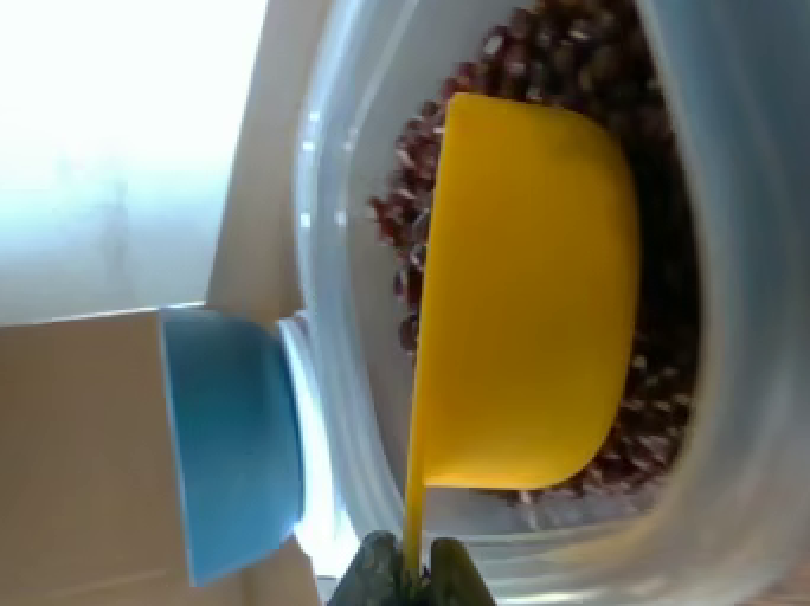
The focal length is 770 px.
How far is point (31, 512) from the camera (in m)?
1.124
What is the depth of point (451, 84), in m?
0.171
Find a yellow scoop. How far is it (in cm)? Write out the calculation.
Pixel: (534, 249)
Endpoints: (420, 329), (629, 354)
Size in the image = √((629 - 420)² + (354 - 329)²) = 210 px
Actual size ≈ 3.0 cm
Depth = focal length × actual size / size in the image = 770 × 3.0 / 210 = 11.0 cm
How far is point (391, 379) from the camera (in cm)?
19.8
